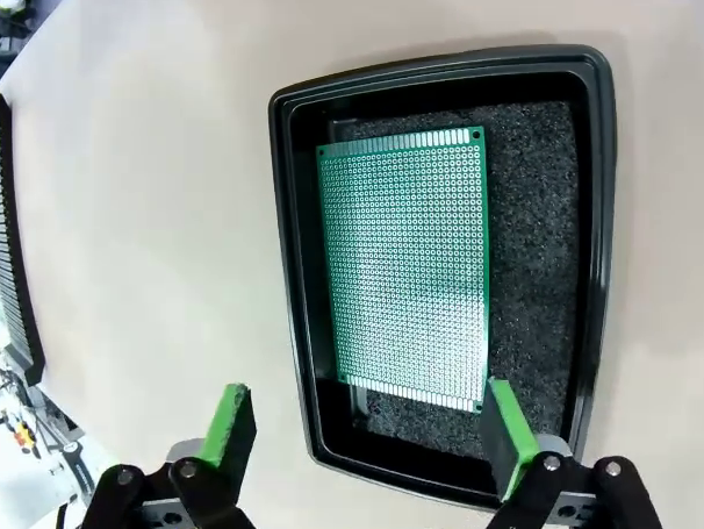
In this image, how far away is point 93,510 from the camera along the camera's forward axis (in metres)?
0.07

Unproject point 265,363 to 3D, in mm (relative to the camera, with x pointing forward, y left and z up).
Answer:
(252, 54, -61)

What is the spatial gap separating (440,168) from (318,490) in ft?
0.72

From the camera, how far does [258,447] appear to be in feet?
0.91

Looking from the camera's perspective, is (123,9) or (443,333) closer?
(443,333)

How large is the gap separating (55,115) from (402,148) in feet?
1.39

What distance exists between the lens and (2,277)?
563 millimetres

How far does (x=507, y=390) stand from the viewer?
0.12 m

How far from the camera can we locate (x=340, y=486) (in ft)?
0.80

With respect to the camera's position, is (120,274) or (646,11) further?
(120,274)

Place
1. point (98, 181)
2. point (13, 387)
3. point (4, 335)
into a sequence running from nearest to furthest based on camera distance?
point (98, 181) → point (4, 335) → point (13, 387)

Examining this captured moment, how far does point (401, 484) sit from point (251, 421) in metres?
0.10

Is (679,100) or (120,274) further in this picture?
(120,274)

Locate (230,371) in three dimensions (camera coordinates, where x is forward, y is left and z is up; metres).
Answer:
(0.273, 0.084, -0.073)

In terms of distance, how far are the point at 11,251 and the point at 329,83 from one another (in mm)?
631

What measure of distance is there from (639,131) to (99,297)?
0.44 metres

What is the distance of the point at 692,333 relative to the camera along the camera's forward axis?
0.410 ft

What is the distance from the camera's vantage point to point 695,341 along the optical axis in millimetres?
125

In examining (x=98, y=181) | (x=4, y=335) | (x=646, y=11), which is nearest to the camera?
(x=646, y=11)

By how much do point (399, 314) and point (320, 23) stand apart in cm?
14.6

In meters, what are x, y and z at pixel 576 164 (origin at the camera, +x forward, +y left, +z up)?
(0.136, -0.083, 0.037)

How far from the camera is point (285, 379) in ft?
0.81

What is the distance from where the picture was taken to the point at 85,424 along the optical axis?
0.51 m
